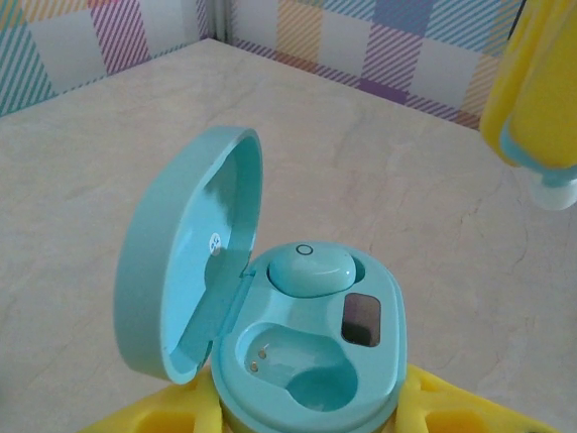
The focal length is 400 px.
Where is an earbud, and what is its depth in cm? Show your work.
Pixel: (305, 269)
Endpoints: (268, 270), (355, 270)
Apparent size = 355 - 268 = 87 px
Physical size ≈ 2.1 cm
Distance from the camera = focal length × physical size / apparent size = 400 × 2.1 / 87 = 9.7 cm
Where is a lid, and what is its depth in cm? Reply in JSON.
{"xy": [177, 227], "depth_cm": 5.8}
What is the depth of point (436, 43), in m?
0.599
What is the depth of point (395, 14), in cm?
60.3
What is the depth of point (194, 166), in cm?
6.9
